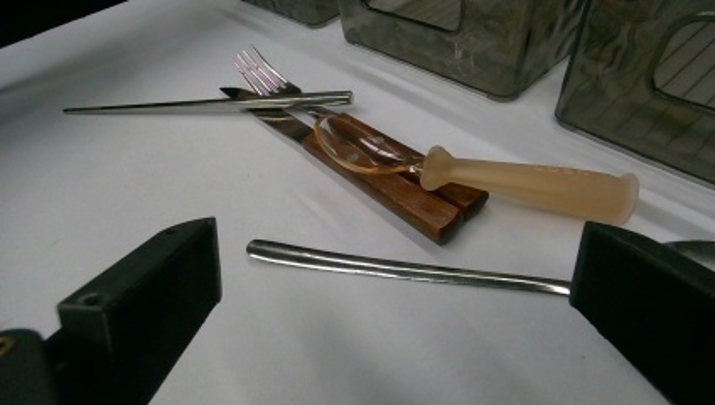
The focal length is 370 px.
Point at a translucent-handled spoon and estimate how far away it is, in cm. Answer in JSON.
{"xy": [594, 196], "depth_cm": 13.7}
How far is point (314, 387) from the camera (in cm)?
12.3
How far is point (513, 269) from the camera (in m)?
0.139
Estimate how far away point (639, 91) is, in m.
0.149
